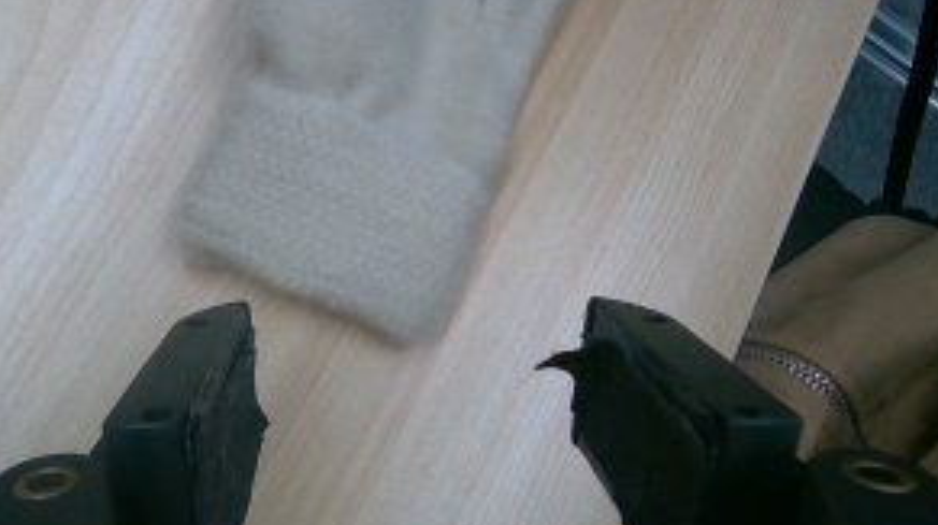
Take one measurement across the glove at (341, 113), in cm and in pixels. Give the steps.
Physical span ≈ 7.4 cm
Edge pixels: (246, 81), (499, 168)
Span in the image = √((499 - 246)² + (168 - 81)²) = 268 px
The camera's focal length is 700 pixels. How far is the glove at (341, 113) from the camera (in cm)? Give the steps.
Distance from the camera = focal length · physical span / span in the image = 700 · 7.4 / 268 = 19.3 cm
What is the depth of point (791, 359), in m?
0.235
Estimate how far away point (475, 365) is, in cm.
20.3
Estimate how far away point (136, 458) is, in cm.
7.5
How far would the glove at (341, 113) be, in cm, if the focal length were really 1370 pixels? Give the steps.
Distance from the camera = focal length · physical span / span in the image = 1370 · 7.4 / 268 = 37.8 cm
